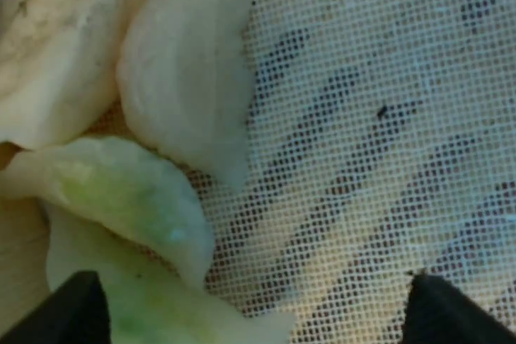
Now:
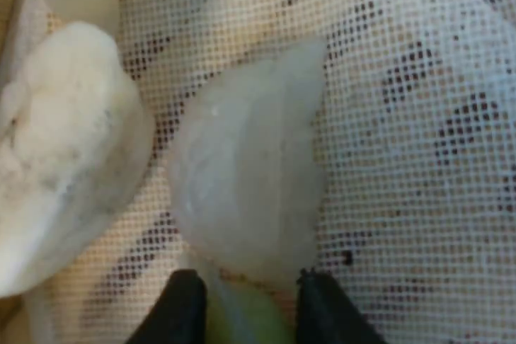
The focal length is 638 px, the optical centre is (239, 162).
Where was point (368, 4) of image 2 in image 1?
out of view
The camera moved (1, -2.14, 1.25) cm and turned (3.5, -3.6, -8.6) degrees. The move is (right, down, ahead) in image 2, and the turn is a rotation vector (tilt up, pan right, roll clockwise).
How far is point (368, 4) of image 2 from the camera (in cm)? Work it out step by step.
Match in image 1: out of view, so can't triangulate
Estimated depth ≈ 11.2 cm
